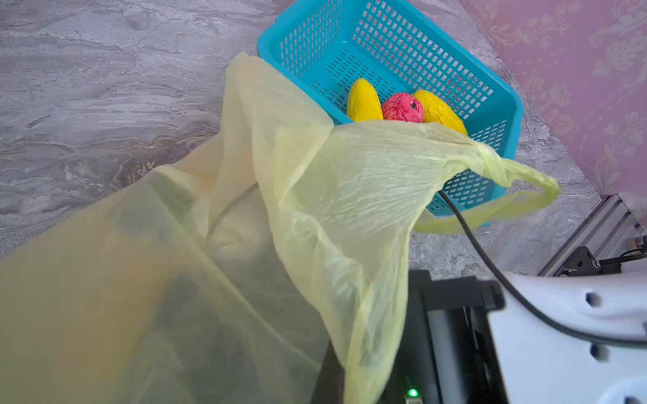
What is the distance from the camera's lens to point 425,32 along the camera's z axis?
427 millimetres

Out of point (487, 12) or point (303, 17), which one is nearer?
point (303, 17)

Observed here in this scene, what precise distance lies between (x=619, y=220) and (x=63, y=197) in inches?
37.33

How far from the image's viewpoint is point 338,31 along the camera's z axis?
47.6 centimetres

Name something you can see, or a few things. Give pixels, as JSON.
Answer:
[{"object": "bag", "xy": [340, 185]}]

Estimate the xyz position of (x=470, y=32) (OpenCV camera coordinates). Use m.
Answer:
(0.356, -0.383, 0.625)

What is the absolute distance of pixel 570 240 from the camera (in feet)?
1.638

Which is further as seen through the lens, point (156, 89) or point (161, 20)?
point (161, 20)

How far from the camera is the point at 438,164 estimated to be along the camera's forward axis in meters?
0.131

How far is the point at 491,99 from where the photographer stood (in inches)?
17.42

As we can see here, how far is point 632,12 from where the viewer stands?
0.458 metres

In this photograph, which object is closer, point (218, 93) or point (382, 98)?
point (218, 93)

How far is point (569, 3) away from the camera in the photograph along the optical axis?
52.6cm

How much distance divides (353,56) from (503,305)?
481 mm

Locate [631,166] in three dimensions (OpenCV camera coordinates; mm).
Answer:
(664, -72, 541)

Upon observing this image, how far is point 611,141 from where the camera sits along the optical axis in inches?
21.81

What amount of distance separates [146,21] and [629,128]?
2.971 feet

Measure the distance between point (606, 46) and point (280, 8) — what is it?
65.2cm
